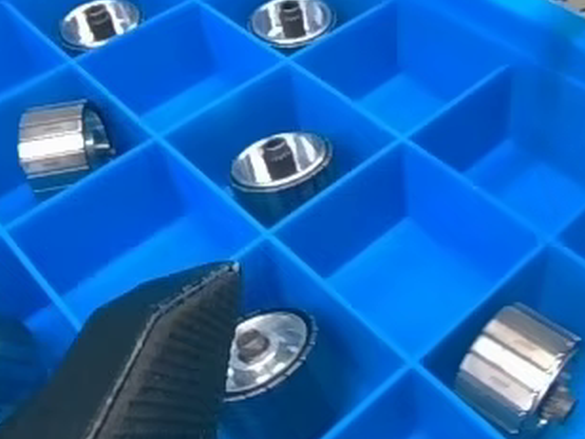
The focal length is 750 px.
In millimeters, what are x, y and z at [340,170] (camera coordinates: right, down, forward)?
(17, -17, 256)

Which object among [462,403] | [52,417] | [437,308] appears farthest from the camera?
[437,308]

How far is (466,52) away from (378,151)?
53 mm

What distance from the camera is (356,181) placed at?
8.74 inches

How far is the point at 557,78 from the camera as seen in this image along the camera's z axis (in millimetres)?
226

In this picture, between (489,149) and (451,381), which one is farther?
(489,149)

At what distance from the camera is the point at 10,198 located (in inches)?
10.93

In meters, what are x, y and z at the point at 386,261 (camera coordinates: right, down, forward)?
(0.030, 0.013, 0.236)

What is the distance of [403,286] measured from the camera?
229mm

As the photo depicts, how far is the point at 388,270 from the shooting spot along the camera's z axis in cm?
23.3

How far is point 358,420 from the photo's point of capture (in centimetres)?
17.6

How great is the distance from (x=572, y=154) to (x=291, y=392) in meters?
0.123

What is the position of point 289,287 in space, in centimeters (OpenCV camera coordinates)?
(0.0, 1.9, 21.3)

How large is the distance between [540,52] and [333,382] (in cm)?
12.1

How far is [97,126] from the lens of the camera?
10.28 inches

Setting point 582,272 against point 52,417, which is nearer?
point 52,417

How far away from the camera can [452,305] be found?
0.222m

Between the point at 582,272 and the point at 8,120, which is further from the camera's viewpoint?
the point at 8,120

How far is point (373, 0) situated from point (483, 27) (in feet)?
0.175

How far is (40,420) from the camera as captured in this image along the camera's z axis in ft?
0.228

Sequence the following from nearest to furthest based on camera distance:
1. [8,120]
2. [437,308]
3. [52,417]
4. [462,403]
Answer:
[52,417] → [462,403] → [437,308] → [8,120]

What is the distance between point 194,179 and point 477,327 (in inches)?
3.79

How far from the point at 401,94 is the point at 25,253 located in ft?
0.468
